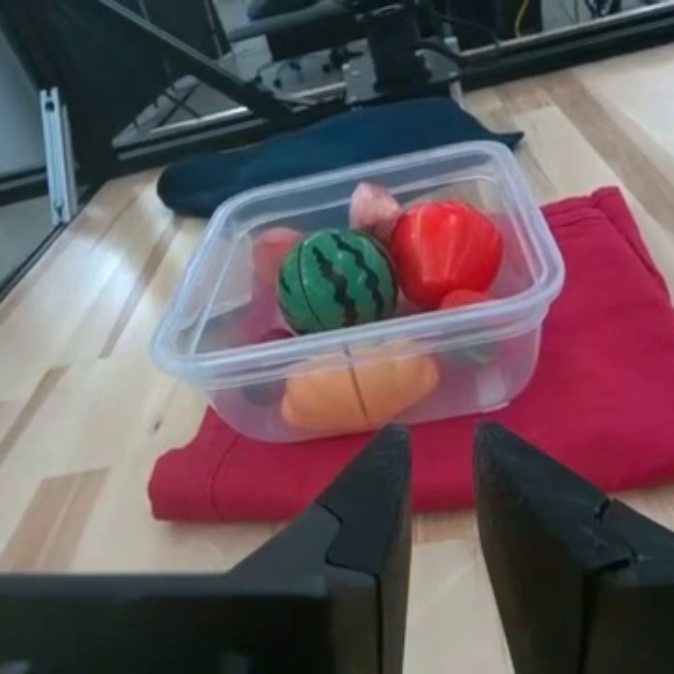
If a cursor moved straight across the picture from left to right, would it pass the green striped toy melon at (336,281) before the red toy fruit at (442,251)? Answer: yes
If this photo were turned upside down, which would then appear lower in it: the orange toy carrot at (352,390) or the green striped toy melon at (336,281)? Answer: the green striped toy melon
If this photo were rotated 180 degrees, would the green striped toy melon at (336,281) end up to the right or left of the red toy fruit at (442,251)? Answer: right
